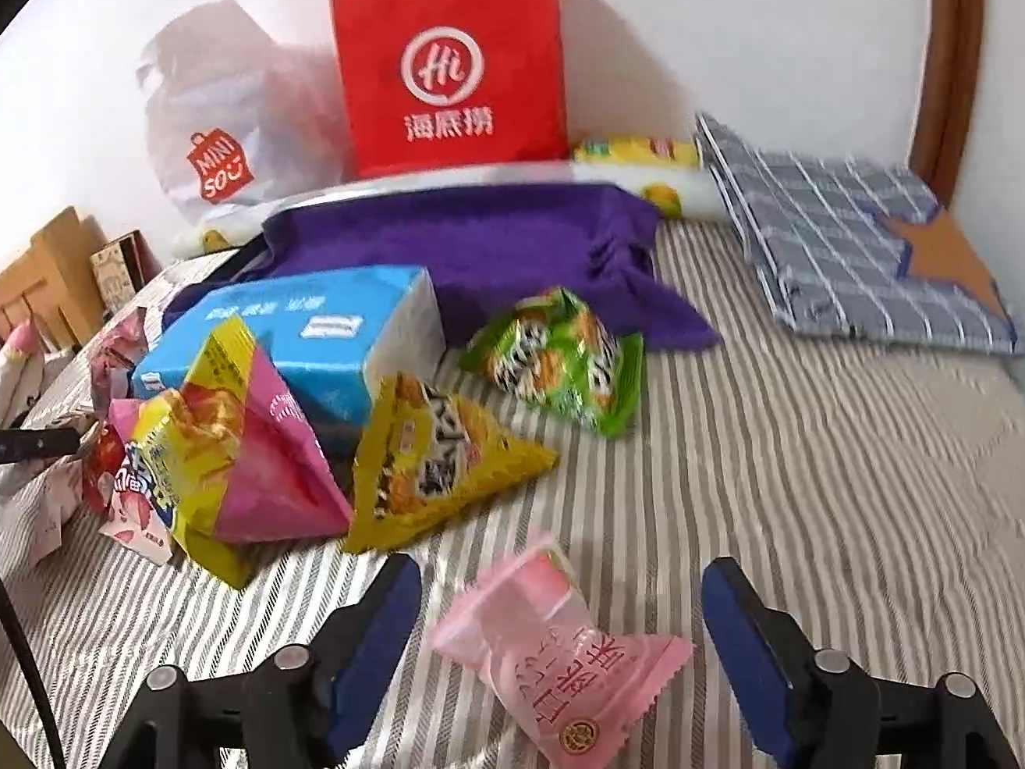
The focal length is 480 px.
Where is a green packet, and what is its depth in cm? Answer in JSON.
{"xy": [545, 353], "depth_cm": 21.1}
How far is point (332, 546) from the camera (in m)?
0.173
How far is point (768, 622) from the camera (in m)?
0.082
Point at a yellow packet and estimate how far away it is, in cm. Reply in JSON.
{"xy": [433, 454], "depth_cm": 15.6}
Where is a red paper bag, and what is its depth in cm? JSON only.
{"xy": [450, 53], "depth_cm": 34.0}
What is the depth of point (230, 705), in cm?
5.8
